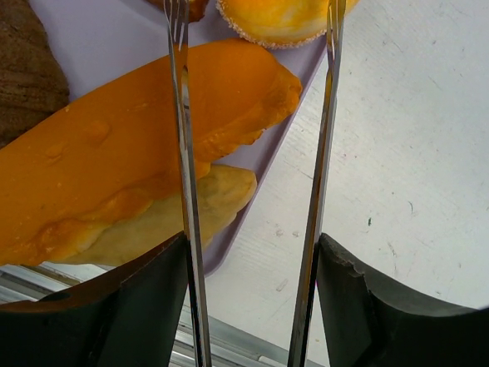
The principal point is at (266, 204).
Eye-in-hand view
I need the 3D location of the round bun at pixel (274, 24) in the camera's coordinate frame (x right, y down, z forward). What is it in mm? Answer: (5, -108, 195)
